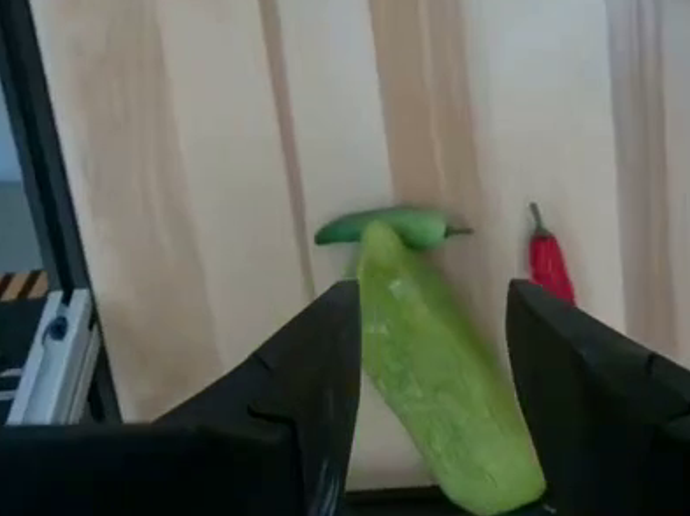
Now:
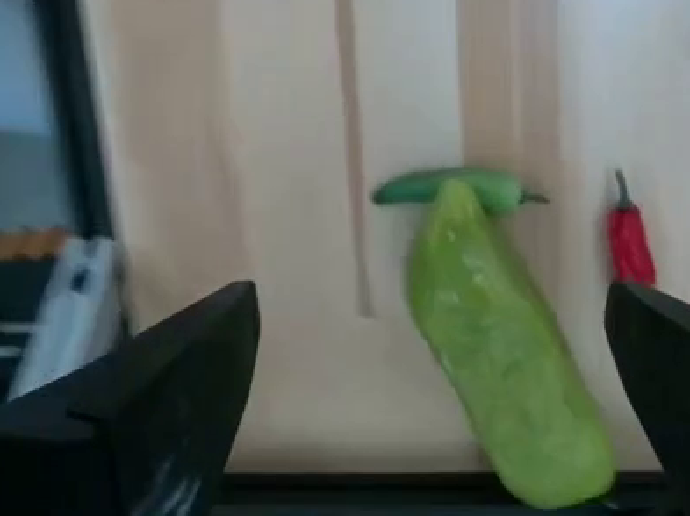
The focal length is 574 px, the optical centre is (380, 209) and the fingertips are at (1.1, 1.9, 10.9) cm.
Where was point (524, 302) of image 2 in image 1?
[446, 329]
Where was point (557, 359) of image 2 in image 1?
[482, 379]
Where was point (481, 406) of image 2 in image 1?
[419, 426]
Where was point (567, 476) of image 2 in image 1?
[501, 485]
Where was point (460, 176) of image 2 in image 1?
[387, 217]
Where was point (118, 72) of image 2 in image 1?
[82, 139]
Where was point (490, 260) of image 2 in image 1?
[414, 293]
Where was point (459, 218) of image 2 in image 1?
[381, 257]
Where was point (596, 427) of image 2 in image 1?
[522, 439]
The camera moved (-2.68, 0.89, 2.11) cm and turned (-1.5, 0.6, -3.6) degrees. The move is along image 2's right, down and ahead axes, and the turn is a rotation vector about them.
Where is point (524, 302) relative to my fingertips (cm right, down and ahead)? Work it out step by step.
In image 1: (446, 329)
Lens distortion: small
Corrected for the turn = (446, 329) rotated by (1.5, -0.6, 3.6) degrees = (432, 317)
Shift in x = 432 - 524 = -92 px
Pixels from centre = 432 - 380 = 52 px
Depth = (focal length * move right - pixels from centre * move ahead) / shift = (574 * (-2.68) - 52 * 2.11) / (-92) = (-1538.32 - 109.72) / (-92) = -1648.04 / (-92) = 17.9 cm
Right of the camera = (x - centre x) * depth / focal length = (524 - 380) * 17.9 / 574 = 4.5 cm
Down from the camera = (y - centre y) * depth / focal length = (302 - 209) * 17.9 / 574 = 2.9 cm
From the fingertips = (right, down, depth) - fingertips = (4.5, 2.9, 17.9) - (1.1, 1.9, 10.9) = (3.4, 1.0, 7.0) cm
If I closed now, would that point be between the fingertips? no
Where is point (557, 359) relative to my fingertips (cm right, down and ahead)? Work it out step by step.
In image 1: (482, 379)
Lens distortion: small
Corrected for the turn = (482, 379) rotated by (1.5, -0.6, 3.6) degrees = (465, 368)
Shift in x = 465 - 557 = -92 px
Pixels from centre = 465 - 380 = 85 px
Depth = (focal length * move right - pixels from centre * move ahead) / shift = (574 * (-2.68) - 85 * 2.11) / (-92) = (-1538.32 - 179.35) / (-92) = -1717.67 / (-92) = 18.7 cm
Right of the camera = (x - centre x) * depth / focal length = (557 - 380) * 18.7 / 574 = 5.8 cm
Down from the camera = (y - centre y) * depth / focal length = (359 - 209) * 18.7 / 574 = 4.9 cm
From the fingertips = (right, down, depth) - fingertips = (5.8, 4.9, 18.7) - (1.1, 1.9, 10.9) = (4.7, 3.0, 7.8) cm
If I closed now, would that point be between the fingertips? no
